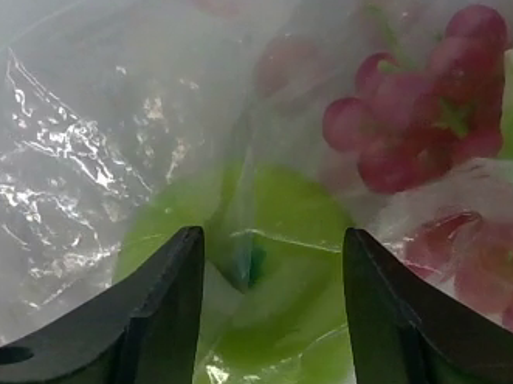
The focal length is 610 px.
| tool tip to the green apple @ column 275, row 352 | 3.8cm |
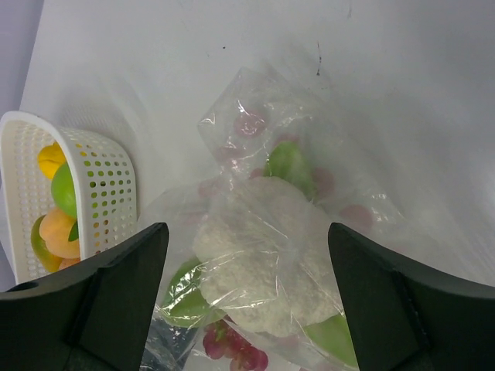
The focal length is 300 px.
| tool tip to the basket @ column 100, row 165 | 25.1cm |
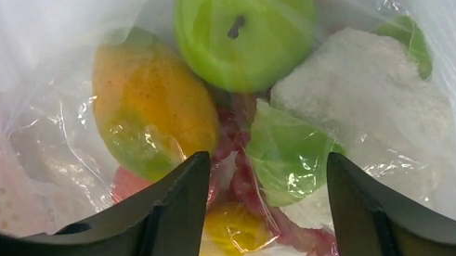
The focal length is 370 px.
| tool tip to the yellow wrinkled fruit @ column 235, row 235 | 10.4cm |
